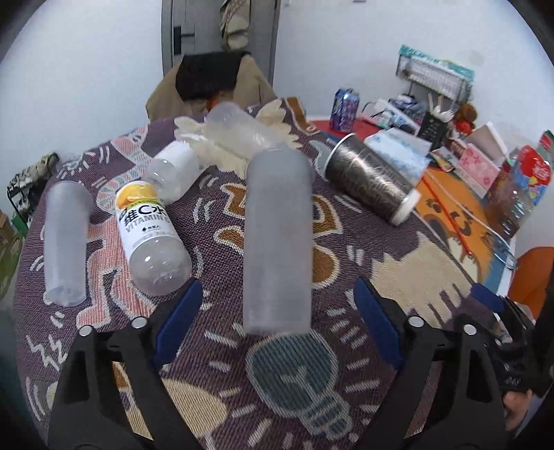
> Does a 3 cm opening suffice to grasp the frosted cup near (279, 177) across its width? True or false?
false
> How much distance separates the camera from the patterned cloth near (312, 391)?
14.3 cm
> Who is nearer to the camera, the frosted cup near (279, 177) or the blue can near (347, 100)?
the frosted cup
